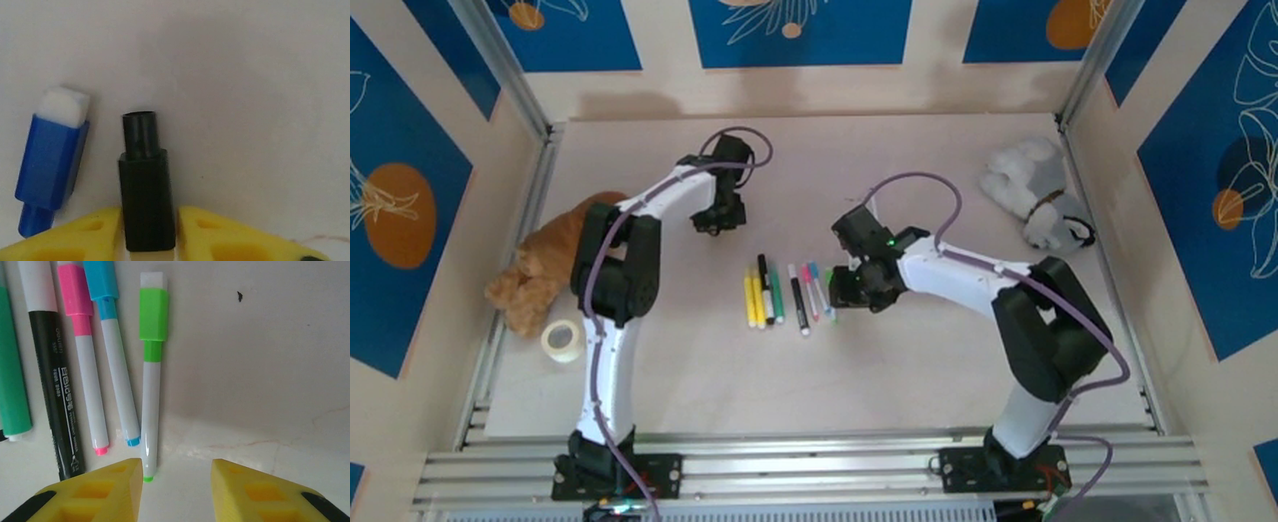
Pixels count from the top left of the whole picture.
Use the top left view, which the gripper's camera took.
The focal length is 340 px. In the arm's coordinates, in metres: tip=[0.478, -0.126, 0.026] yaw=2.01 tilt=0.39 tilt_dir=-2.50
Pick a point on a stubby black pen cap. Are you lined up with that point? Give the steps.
Stubby black pen cap: pixel (146, 189)
Spot straight below the gripper: (150, 224)
Gap right in the image ≈ -0.001 m
Gap up in the image ≈ 0.013 m
Image right, in the arm's axes = (cos(yaw), sin(yaw)) = (cos(2.01), sin(2.01)) = (-0.425, 0.905)
Image up, in the arm's axes = (-sin(yaw), cos(yaw)) = (-0.905, -0.425)
Move = gap right × image right + gap up × image up = -0.001 × (-0.425, 0.905) + 0.013 × (-0.905, -0.425) = (-0.011, -0.006) m
Goal = tip + move = (0.478, -0.126) + (-0.011, -0.006) = (0.467, -0.132) m
Length of the move = √((-0.011)² + (-0.006)²) = 0.013 m
Lined up (within 0.02 m)? 0.013 < 0.02, so yes
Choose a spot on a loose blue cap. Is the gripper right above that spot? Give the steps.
Loose blue cap: pixel (50, 158)
Spot straight below the gripper: (150, 224)
Gap right in the image ≈ -0.024 m
Gap up in the image ≈ 0.020 m
Image right, in the arm's axes = (cos(yaw), sin(yaw)) = (cos(2.01), sin(2.01)) = (-0.425, 0.905)
Image up, in the arm's axes = (-sin(yaw), cos(yaw)) = (-0.905, -0.425)
Move = gap right × image right + gap up × image up = -0.024 × (-0.425, 0.905) + 0.020 × (-0.905, -0.425) = (-0.008, -0.030) m
Goal = tip + move = (0.478, -0.126) + (-0.008, -0.030) = (0.470, -0.156) m
Length of the move = √((-0.008)² + (-0.030)²) = 0.031 m
Lined up (within 0.02 m)? 0.031 ≥ 0.02, so no
